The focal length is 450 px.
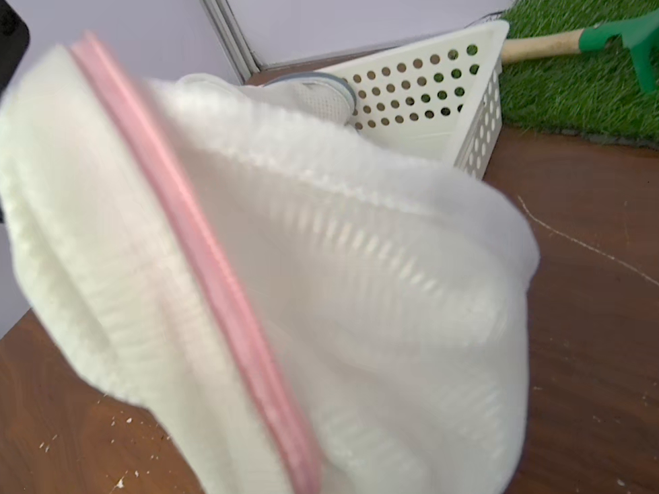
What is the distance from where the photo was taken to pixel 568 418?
25.3 cm

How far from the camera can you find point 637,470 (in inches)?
8.93

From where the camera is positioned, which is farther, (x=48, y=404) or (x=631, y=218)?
(x=48, y=404)

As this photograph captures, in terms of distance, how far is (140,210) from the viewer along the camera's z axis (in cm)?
6.3

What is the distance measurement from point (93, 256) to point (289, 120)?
39 millimetres

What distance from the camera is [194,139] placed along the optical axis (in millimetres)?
75

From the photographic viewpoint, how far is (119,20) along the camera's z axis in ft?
2.252

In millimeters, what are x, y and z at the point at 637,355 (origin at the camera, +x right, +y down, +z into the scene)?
(157, 55, 265)

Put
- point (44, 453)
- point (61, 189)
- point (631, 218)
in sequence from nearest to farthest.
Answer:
point (61, 189) → point (631, 218) → point (44, 453)

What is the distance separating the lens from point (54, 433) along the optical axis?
38.6 cm

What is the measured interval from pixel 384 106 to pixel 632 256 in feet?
0.803

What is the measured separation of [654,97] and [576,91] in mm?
54

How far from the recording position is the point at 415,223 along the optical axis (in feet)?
0.293

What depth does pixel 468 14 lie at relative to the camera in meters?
0.610

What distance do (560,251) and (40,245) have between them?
1.070 ft

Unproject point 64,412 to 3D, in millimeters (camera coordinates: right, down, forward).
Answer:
(-265, 155, 402)

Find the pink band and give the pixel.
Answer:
(196, 254)

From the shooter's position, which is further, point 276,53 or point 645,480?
point 276,53
